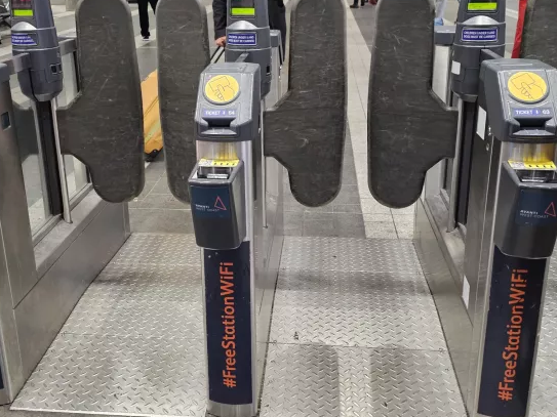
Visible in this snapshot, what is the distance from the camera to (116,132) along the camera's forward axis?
111 inches

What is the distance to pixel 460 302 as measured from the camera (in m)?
2.30

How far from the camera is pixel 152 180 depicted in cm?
426

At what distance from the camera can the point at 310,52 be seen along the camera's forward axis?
2.71 metres

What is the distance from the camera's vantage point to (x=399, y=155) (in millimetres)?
2788

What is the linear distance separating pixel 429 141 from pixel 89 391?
1.69m

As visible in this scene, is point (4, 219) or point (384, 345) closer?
point (4, 219)

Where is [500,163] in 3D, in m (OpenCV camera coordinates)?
(0.62, -0.13, 1.77)

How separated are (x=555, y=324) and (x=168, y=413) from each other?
61.5 inches

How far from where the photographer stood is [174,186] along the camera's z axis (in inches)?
126

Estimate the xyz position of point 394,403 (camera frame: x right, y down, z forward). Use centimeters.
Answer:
(38, 64, 216)

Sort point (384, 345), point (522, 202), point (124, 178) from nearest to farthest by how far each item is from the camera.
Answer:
point (522, 202) < point (384, 345) < point (124, 178)

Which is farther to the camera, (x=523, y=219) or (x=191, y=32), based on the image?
(x=191, y=32)

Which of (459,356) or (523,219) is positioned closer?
(523,219)

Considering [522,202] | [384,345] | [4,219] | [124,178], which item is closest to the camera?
[522,202]

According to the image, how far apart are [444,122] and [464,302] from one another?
814mm

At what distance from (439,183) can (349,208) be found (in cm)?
81

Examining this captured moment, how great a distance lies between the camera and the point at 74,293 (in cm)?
271

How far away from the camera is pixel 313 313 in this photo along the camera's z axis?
267cm

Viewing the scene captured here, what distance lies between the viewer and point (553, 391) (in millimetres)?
2224

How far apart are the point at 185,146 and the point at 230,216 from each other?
57.0 inches

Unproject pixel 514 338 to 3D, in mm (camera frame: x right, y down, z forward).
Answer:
(696, 381, 1921)

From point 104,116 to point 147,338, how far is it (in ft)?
3.31
